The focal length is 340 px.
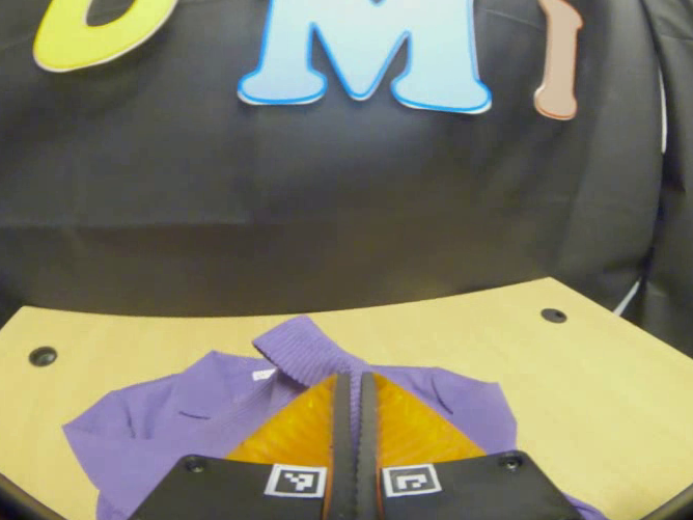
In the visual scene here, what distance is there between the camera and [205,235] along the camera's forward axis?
495mm

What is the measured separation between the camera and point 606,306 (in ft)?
2.41

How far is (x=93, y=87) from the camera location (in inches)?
13.62

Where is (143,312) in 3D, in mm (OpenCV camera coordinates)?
(-375, 122, 530)

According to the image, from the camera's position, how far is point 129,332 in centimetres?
48.1

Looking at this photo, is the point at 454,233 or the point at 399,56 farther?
the point at 454,233

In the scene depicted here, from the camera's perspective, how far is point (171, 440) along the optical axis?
0.970ft

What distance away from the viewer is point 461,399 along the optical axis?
1.270ft

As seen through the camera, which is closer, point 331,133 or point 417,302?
point 331,133

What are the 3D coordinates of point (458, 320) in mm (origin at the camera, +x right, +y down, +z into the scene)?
(209, 133, 596)

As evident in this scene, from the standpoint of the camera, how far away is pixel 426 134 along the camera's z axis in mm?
494

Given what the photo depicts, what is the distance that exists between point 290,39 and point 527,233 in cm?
63.5

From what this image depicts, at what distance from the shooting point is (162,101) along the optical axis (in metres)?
0.39

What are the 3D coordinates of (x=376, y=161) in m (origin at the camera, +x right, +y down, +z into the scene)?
(0.047, -0.176, 0.499)

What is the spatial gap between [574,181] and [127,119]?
2.985ft

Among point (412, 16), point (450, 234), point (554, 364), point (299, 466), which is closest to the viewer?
point (299, 466)

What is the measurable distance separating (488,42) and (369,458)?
0.66 metres

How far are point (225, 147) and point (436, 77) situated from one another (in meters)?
0.36

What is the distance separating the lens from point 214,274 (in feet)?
1.74

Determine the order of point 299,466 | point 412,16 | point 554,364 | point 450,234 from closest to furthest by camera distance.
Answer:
point 299,466, point 412,16, point 554,364, point 450,234

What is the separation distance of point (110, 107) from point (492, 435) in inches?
28.61

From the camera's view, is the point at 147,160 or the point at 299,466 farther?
the point at 147,160

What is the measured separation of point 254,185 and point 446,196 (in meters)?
0.33
